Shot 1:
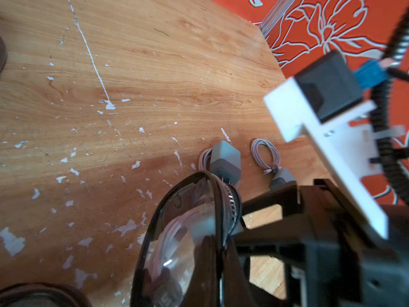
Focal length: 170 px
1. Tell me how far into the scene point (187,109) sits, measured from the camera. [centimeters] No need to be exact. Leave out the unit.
28
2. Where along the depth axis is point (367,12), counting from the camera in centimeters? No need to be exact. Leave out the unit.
43
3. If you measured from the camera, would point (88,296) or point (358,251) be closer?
point (358,251)
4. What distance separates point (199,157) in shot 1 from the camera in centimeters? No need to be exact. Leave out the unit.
25
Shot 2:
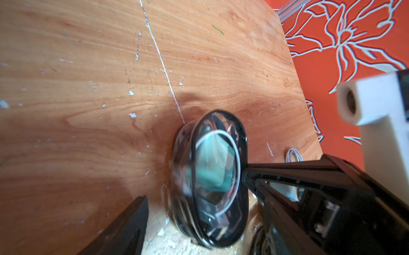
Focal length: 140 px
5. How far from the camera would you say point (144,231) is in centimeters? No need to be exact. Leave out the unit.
10
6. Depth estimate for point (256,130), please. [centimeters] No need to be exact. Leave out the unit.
24
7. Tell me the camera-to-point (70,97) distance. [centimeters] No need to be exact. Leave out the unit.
9
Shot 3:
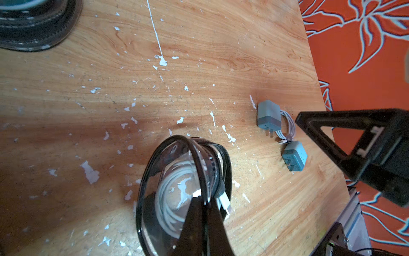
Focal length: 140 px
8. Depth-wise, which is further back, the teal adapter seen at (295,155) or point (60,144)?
teal adapter seen at (295,155)
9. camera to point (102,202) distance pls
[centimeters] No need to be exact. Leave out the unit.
13
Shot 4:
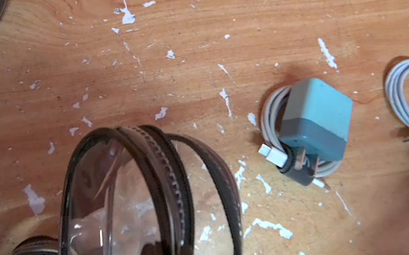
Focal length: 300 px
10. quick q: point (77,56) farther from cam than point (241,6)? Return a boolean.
false
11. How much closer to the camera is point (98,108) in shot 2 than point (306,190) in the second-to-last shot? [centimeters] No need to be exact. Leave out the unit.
22
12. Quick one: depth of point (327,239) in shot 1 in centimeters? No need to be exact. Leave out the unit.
8
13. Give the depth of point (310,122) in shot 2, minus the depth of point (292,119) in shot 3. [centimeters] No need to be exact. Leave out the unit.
17
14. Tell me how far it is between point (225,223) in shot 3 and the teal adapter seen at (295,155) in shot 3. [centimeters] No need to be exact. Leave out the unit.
18
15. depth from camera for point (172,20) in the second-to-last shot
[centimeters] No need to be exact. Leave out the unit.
21
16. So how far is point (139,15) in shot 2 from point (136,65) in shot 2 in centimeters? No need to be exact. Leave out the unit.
6
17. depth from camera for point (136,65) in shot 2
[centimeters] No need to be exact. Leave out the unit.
13
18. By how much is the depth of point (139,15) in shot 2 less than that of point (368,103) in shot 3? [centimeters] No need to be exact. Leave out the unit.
31
